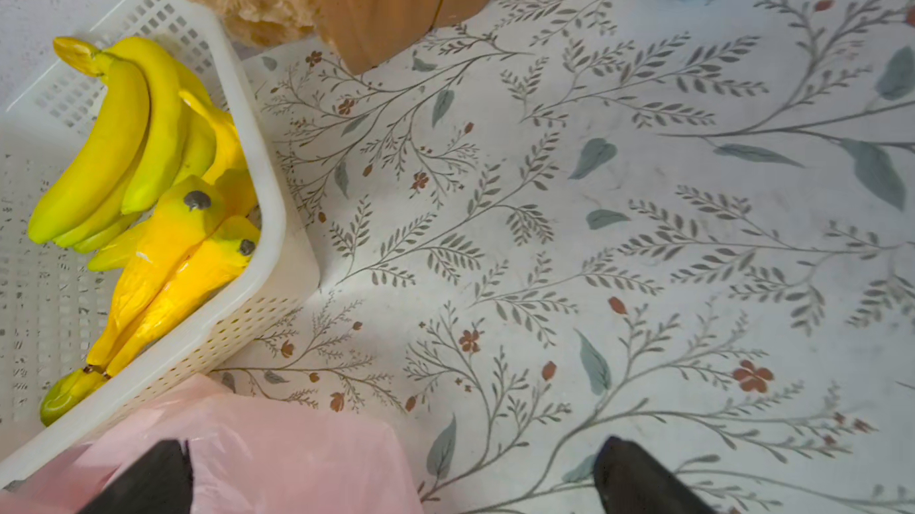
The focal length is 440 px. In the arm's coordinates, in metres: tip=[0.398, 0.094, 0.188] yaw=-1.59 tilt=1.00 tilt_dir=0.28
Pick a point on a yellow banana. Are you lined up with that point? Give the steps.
Yellow banana: pixel (228, 258)
Spot straight below the gripper: (538, 465)
Error right in the image ≈ -0.136 m
Error up in the image ≈ 0.092 m
Image right, in the arm's axes = (cos(yaw), sin(yaw)) = (cos(-1.59), sin(-1.59)) = (-0.019, -1.000)
Image up, in the arm's axes = (-sin(yaw), cos(yaw)) = (1.000, -0.019)
Move = error right × image right + error up × image up = -0.136 × (-0.019, -1.000) + 0.092 × (1.000, -0.019) = (0.095, 0.134) m
Goal = tip + move = (0.398, 0.094) + (0.095, 0.134) = (0.493, 0.228) m
Length of the move = √(0.095² + 0.134²) = 0.164 m
Lined up (within 0.02 m)? 0.164 ≥ 0.02, so no
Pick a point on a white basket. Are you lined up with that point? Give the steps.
White basket: pixel (34, 302)
Spot straight below the gripper: (538, 465)
Error right in the image ≈ -0.380 m
Error up in the image ≈ 0.108 m
Image right, in the arm's axes = (cos(yaw), sin(yaw)) = (cos(-1.59), sin(-1.59)) = (-0.019, -1.000)
Image up, in the arm's axes = (-sin(yaw), cos(yaw)) = (1.000, -0.019)
Move = error right × image right + error up × image up = -0.380 × (-0.019, -1.000) + 0.108 × (1.000, -0.019) = (0.115, 0.378) m
Goal = tip + move = (0.398, 0.094) + (0.115, 0.378) = (0.513, 0.472) m
Length of the move = √(0.115² + 0.378²) = 0.395 m
Lined up (within 0.02 m)? 0.395 ≥ 0.02, so no
